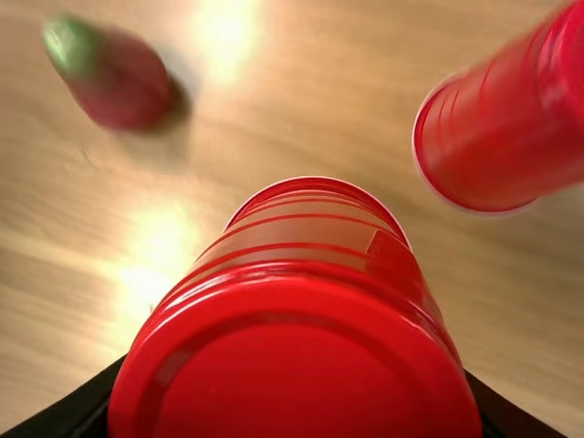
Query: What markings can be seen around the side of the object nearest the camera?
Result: It has ridges or bands running around its side.
Query: Order the red held cup seen at x=301, y=311 and the point at x=151, y=182 by distance to the camera: which is closest?
Result: The red held cup seen at x=301, y=311, I think.
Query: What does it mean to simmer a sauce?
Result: Cook it gently just below boiling
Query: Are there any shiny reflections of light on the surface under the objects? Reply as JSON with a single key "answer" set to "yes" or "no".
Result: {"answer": "yes"}
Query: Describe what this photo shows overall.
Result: A red upside-down cup is seen close up from above, with dark parts of what looks like a gripper on either side of it. Another red cup stands at the right, and a blurry red object with a green tip is at the upper left. They are all over a light brown, wood-look surface.
